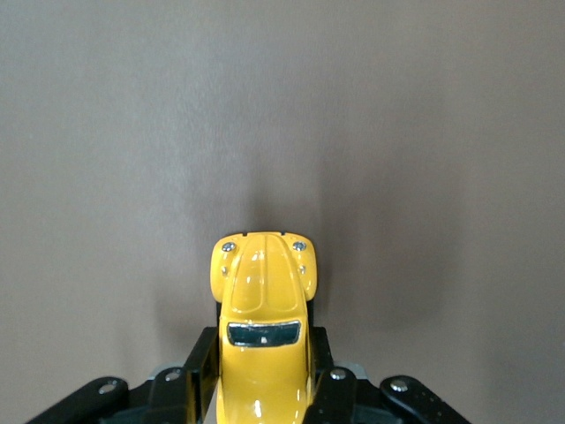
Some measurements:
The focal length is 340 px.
the brown table located at [266, 106] distance from viewpoint (cm): 16
the spot at [438, 344] distance from viewpoint (cm): 17
depth at the yellow beetle car located at [262, 331] (cm): 13
farther target (the spot at [339, 402], the spot at [122, 371]): spot at [122, 371]
farther from camera (the spot at [214, 47] vs the spot at [311, 386]): spot at [214, 47]
camera-nearest of the spot at [34, 208] and the spot at [188, 361]: spot at [188, 361]
direct distance the brown table located at [266, 106]–the yellow beetle car located at [262, 331] (cm): 10
direct distance the spot at [438, 344]–the spot at [214, 47] (cm): 18
